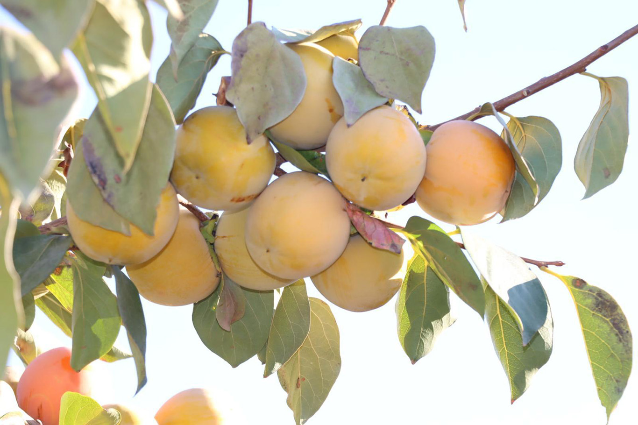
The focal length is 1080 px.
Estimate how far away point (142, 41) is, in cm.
53.3
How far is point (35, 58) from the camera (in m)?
0.476
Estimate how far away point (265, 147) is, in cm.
69.6
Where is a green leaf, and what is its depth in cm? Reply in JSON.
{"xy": [143, 170], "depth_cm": 59.1}
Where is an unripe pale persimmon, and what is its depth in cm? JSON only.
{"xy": [121, 242], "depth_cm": 66.6}
